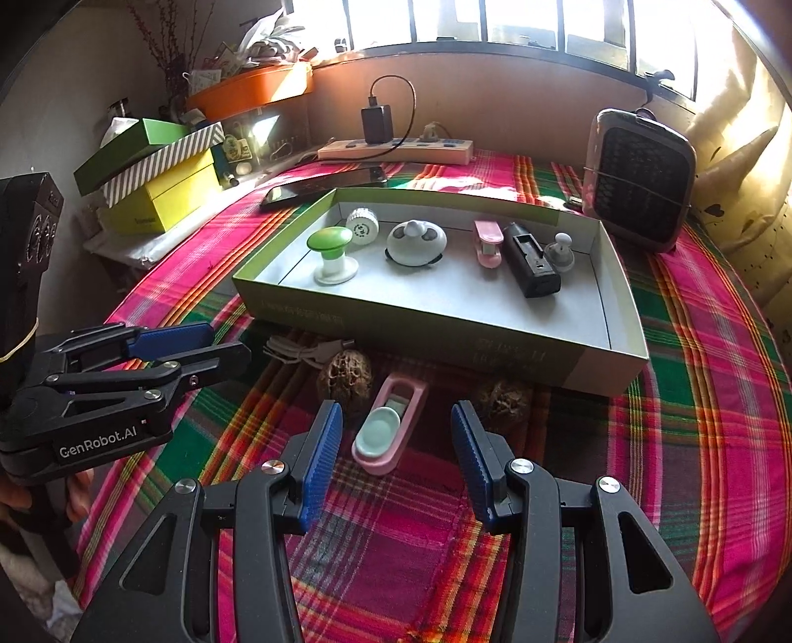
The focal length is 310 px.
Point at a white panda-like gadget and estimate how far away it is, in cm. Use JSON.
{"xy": [416, 243], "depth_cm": 21.8}
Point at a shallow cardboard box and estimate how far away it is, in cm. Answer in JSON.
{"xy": [495, 342], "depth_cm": 13.5}
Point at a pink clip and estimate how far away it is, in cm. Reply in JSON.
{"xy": [488, 243], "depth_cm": 20.1}
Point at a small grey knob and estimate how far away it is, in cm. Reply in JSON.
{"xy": [563, 250], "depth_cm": 19.2}
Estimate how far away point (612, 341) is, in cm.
15.2
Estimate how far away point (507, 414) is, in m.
0.118
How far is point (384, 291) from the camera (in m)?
0.207
